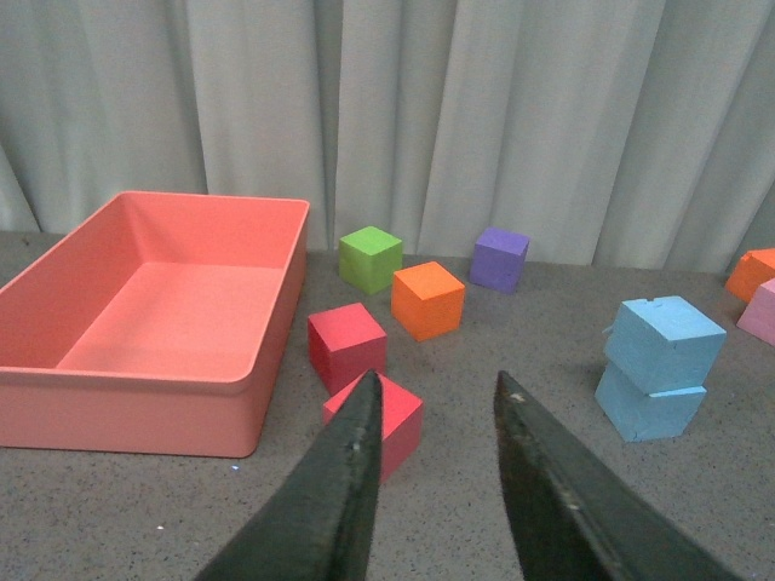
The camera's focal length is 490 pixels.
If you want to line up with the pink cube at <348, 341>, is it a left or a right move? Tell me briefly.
I'd say left.
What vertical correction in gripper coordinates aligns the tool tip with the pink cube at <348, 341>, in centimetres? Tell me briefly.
It's 19.7cm down in the gripper's frame.
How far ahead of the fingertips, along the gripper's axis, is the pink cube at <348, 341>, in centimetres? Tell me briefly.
Estimated 29.6cm.
